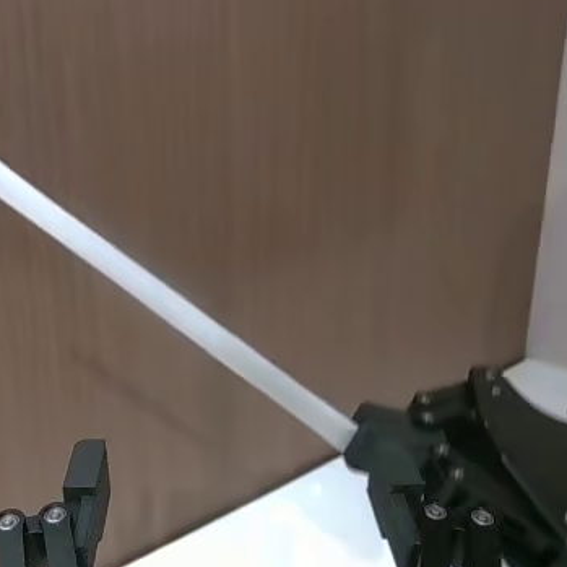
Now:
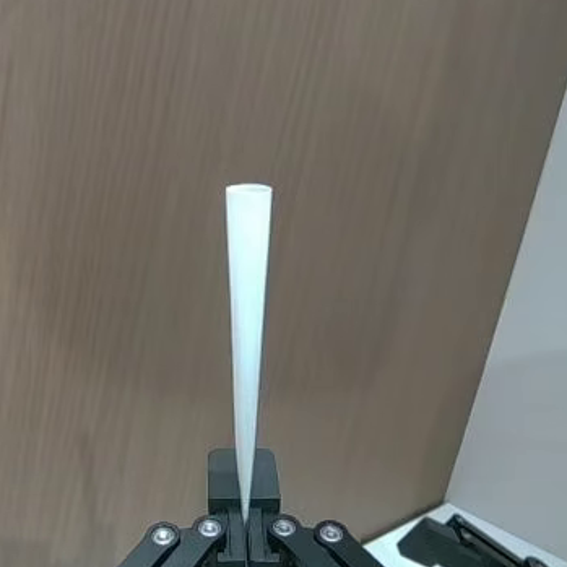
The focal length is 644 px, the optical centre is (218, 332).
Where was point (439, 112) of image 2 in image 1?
out of view
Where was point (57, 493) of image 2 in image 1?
[29, 387]
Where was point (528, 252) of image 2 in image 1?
out of view
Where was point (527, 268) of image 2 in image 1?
out of view
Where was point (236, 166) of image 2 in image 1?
[139, 26]
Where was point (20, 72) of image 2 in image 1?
out of view
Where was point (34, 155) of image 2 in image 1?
out of view
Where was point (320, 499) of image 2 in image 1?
[354, 368]
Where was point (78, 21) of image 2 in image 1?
out of view
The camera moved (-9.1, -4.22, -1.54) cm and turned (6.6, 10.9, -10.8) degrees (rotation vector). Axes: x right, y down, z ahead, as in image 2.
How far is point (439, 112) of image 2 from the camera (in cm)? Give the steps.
Match in image 1: out of view, so can't triangulate
Estimated depth ≈ 51.3 cm
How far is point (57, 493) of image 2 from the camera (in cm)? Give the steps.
Match in image 1: (29, 387)
Lens distortion: small
Without the rotation = (29, 387) rotated by (-6.6, -10.9, 10.8) degrees = (-132, 418)
Parallax in x = -132 - 57 = -189 px
Pixels from centre = -132 - 218 = -350 px
Depth = (focal length * move right - pixels from centre * move ahead) / parallax = (644 * (-9.1) - (-350) * (-1.54)) / (-189) = (-5860.4 - 539) / (-189) = -6399.4 / (-189) = 33.9 cm
